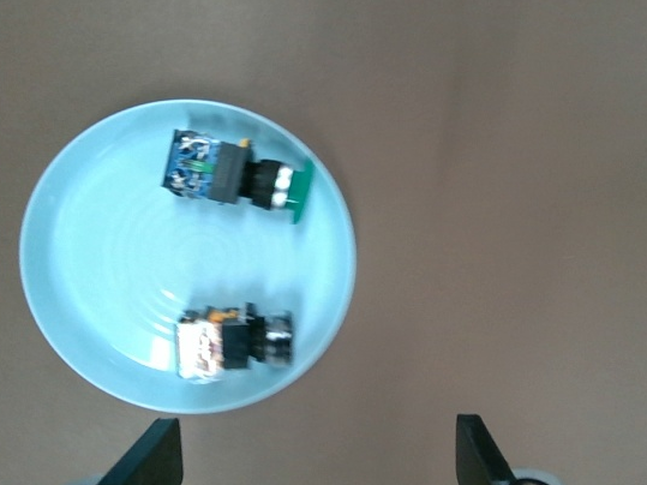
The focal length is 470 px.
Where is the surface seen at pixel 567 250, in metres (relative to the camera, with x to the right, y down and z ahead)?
(0.177, 0.006, 0.326)

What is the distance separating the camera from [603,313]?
338 millimetres

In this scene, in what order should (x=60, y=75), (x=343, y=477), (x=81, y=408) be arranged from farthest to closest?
1. (x=343, y=477)
2. (x=81, y=408)
3. (x=60, y=75)

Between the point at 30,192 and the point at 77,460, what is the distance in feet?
0.550

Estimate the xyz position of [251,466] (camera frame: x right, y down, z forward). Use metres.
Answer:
(-0.049, 0.152, 0.314)

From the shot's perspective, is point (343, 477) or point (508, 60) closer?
point (508, 60)

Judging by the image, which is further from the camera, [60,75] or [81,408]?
[81,408]

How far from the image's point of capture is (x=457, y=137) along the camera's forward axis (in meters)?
0.304

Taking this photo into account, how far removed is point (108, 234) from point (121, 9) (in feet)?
0.420

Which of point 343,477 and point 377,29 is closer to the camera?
point 377,29

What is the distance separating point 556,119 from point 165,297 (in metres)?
0.285

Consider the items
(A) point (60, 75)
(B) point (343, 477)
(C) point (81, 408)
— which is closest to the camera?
(A) point (60, 75)

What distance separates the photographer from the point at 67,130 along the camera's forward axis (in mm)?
273

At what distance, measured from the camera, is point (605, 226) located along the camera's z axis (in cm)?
32.8

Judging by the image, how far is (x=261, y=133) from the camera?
0.277 meters

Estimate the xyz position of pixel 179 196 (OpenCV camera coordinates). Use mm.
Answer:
(-86, -28, 285)

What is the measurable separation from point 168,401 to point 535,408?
262 millimetres

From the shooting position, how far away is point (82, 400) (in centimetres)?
29.3

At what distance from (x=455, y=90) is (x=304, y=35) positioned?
0.102 m

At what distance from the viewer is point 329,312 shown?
0.973ft

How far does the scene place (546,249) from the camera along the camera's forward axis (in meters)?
0.324

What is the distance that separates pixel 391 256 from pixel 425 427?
0.129m

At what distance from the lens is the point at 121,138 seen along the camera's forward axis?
0.899ft
